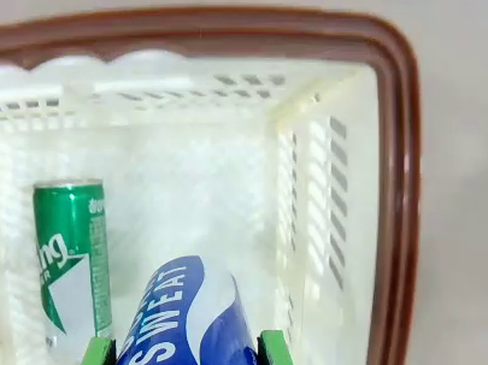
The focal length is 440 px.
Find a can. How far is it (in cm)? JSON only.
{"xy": [70, 207], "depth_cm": 28.5}
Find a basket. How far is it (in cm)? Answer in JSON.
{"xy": [250, 135], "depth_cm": 32.2}
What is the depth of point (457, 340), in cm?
35.4
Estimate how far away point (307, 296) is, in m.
0.242
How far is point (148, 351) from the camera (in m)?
0.119
